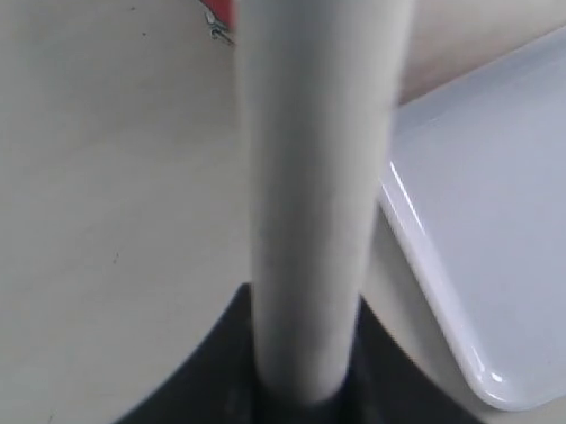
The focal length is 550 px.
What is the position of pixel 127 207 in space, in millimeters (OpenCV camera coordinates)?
(-97, -3, 350)

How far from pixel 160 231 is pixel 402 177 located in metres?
0.154

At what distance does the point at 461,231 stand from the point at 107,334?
0.231m

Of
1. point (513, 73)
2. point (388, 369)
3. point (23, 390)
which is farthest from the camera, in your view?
point (23, 390)

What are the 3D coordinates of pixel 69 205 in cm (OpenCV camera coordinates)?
(-13.4, -0.5, 35.3)

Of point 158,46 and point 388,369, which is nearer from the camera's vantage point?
point 388,369

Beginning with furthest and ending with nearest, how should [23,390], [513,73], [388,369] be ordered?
1. [23,390]
2. [513,73]
3. [388,369]

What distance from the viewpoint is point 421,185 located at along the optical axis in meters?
0.334

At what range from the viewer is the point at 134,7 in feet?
1.100

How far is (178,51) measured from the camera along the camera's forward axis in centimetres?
33.7

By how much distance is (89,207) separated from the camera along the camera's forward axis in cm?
35.2

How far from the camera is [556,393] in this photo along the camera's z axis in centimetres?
34.5

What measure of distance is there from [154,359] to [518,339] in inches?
8.89

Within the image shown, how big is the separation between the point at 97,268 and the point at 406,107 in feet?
0.708

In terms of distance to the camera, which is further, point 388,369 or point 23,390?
point 23,390

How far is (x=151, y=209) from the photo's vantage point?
1.147 ft

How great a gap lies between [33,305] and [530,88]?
1.098 feet

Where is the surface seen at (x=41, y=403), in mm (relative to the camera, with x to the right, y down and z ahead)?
(-154, 121, 370)

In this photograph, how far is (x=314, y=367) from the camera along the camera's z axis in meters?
0.073

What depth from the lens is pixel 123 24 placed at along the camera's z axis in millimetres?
337

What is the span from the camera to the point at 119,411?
0.367 m

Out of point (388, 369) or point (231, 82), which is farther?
point (231, 82)

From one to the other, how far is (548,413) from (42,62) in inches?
14.91
